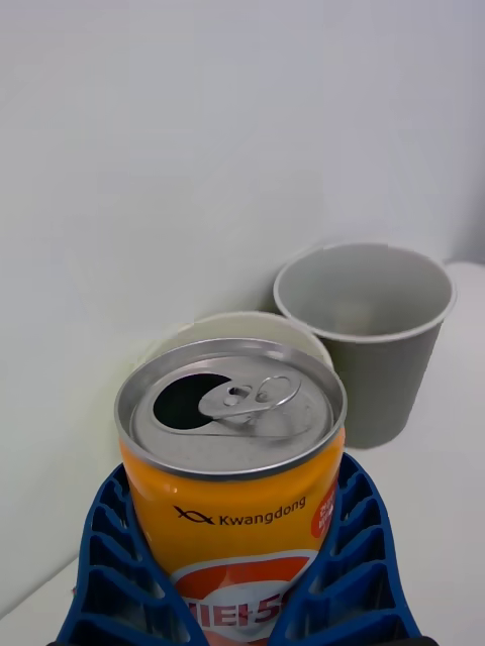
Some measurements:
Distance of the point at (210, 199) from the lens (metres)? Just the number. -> 0.42
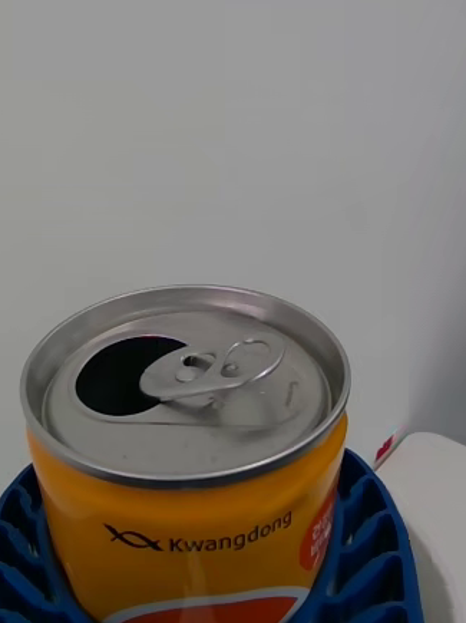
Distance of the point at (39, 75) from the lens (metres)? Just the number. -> 0.25
